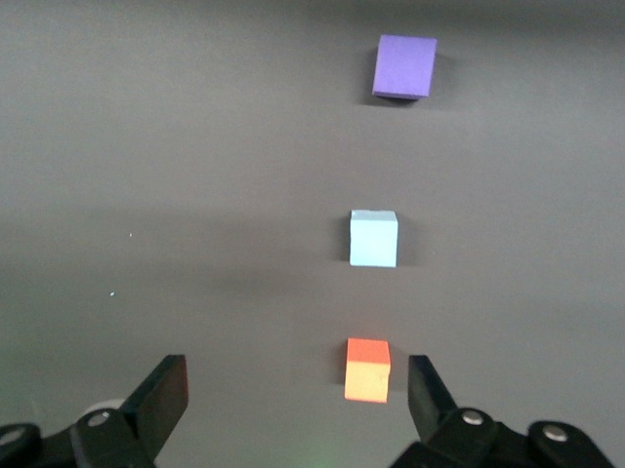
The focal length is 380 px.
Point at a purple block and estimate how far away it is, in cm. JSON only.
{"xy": [404, 63], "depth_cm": 42.7}
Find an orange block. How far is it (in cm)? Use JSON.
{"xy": [367, 372], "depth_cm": 54.0}
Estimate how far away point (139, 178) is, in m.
0.55
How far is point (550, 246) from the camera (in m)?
0.52
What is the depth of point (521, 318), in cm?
54.7
